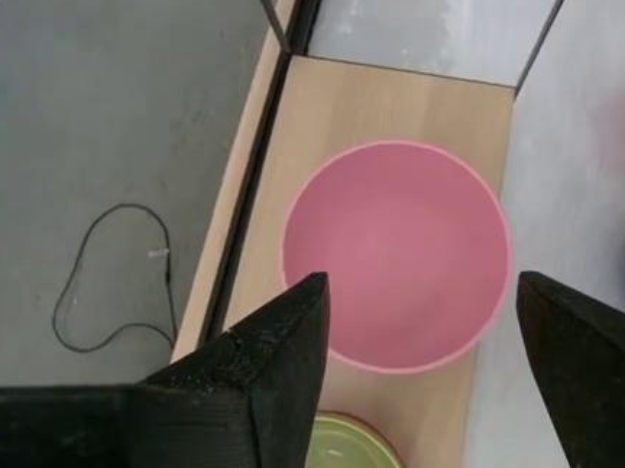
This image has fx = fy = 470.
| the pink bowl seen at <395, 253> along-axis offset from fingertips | 23.8 centimetres. |
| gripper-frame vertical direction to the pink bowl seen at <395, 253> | Down. |
